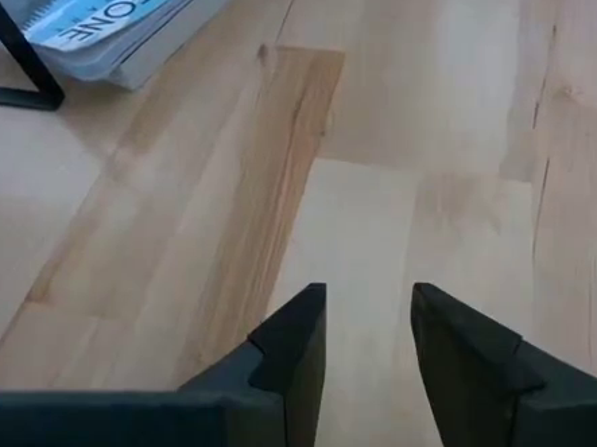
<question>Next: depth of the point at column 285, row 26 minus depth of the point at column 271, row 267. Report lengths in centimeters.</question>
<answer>7.7</answer>
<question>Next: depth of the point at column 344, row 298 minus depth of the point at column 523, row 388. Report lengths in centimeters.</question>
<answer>10.0</answer>
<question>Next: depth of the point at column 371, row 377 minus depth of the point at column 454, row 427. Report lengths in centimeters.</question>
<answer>6.5</answer>
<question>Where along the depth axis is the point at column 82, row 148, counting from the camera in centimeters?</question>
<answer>21.1</answer>
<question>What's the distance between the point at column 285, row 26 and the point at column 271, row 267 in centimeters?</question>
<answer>14.9</answer>
